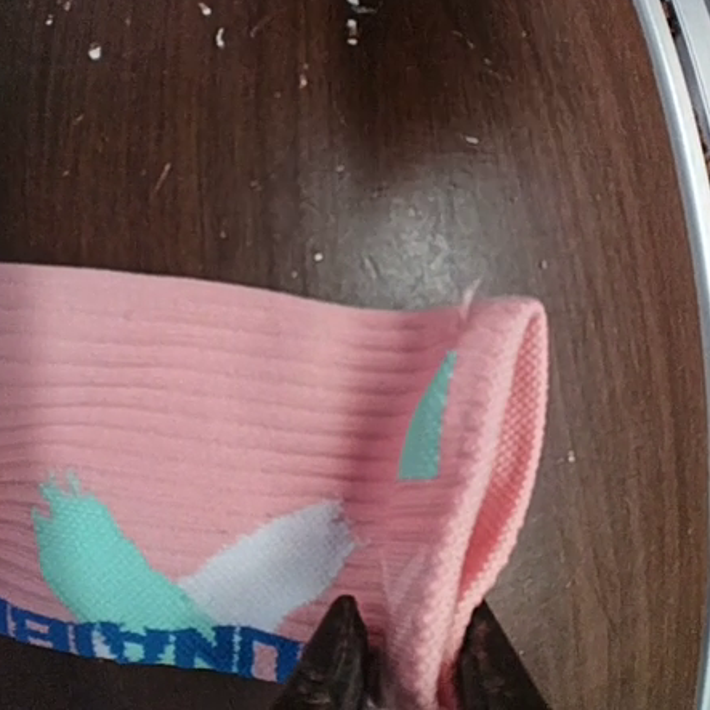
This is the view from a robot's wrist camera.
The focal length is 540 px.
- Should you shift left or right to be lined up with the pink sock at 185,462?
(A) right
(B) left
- B
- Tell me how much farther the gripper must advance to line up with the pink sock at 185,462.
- 0.018 metres
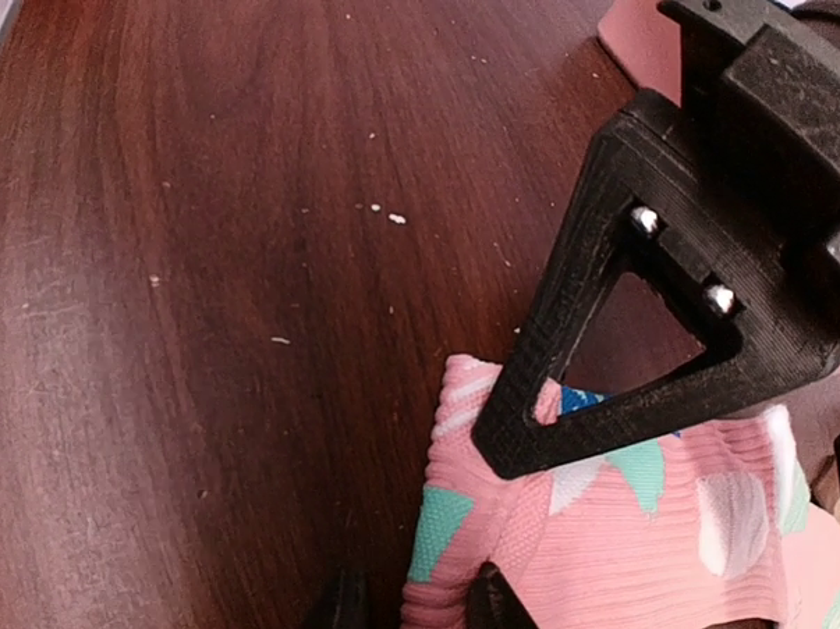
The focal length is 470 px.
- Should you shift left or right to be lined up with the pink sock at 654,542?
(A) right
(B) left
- A
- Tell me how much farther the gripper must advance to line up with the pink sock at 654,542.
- 0.025 metres
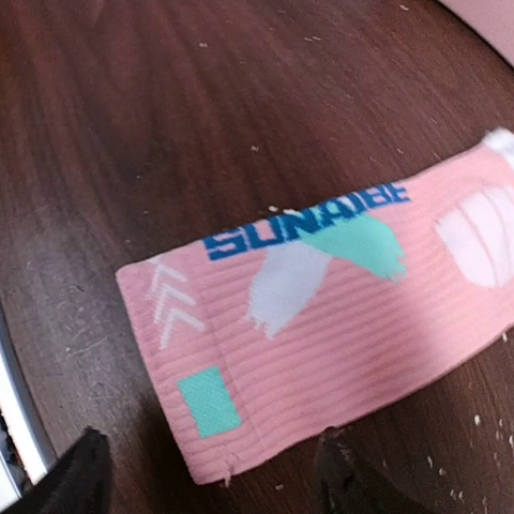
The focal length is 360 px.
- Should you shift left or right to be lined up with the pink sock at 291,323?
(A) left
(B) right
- B
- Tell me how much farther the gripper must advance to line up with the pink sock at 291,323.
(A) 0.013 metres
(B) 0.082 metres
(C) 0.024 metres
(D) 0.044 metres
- D
